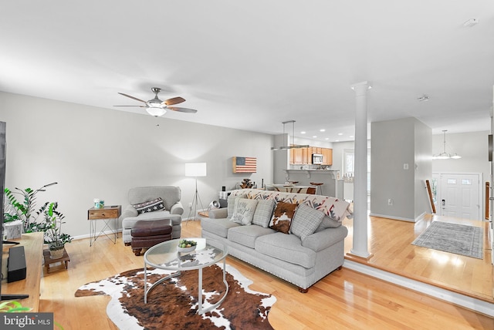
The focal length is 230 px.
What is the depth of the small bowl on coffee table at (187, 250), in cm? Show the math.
Edge pixels: (176, 249), (195, 249)
True size ≈ 20.8 cm
Size in the image = 195 - 176 = 19 px
Distance from the camera = focal length · true size / size in the image = 230 · 20.8 / 19 = 251.8 cm
